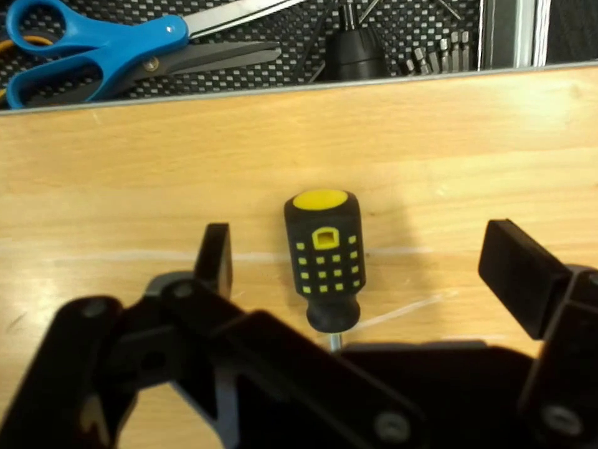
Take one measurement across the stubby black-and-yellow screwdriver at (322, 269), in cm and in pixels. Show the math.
True size ≈ 3.8 cm
Opposite edges: (293, 273), (364, 265)
Apparent size = sqrt((364 - 293)^2 + (273 - 265)^2) = 71 px
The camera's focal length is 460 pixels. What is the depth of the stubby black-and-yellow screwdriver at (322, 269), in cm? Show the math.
Distance = focal length * true size / apparent size = 460 * 3.8 / 71 = 24.6 cm
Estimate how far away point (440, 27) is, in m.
0.34
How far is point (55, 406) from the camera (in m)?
0.08
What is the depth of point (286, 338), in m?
0.09
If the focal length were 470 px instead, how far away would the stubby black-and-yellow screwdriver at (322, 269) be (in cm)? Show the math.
Distance = focal length * true size / apparent size = 470 * 3.8 / 71 = 25.2 cm
